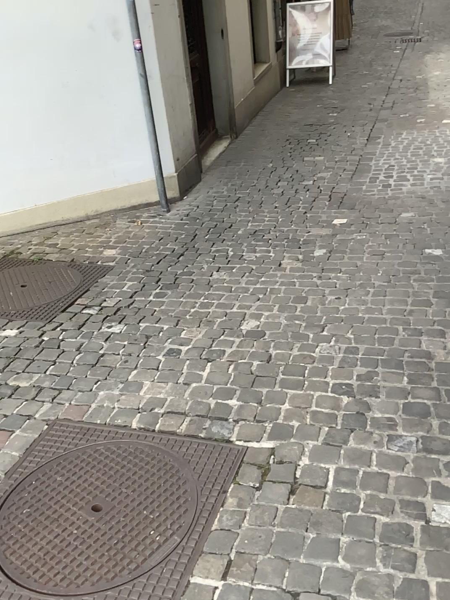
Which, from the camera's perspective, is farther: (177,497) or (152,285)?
(152,285)

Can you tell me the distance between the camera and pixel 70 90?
4620mm

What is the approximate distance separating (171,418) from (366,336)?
101 cm

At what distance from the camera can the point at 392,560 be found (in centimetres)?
187

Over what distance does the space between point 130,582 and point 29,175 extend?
3474mm

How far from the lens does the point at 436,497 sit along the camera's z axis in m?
2.08

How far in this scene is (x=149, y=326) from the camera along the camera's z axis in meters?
3.32

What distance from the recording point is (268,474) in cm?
225

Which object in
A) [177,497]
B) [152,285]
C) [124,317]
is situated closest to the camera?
[177,497]

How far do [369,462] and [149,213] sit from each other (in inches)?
124

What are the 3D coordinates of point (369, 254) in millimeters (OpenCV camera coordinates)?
(852, -268, 3939)

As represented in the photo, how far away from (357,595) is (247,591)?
292 millimetres

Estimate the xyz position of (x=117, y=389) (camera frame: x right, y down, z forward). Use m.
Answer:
(-0.45, 0.38, 2.81)

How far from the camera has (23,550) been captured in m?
2.06

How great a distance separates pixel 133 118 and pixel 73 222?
885mm

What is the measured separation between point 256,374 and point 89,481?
85cm

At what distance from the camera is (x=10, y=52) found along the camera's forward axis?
14.3 ft

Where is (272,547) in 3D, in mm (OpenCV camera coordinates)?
(136, 714, 1955)

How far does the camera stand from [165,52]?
492 cm

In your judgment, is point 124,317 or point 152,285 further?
point 152,285

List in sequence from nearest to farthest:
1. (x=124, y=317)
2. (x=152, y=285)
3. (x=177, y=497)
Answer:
(x=177, y=497), (x=124, y=317), (x=152, y=285)

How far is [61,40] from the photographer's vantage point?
446 centimetres
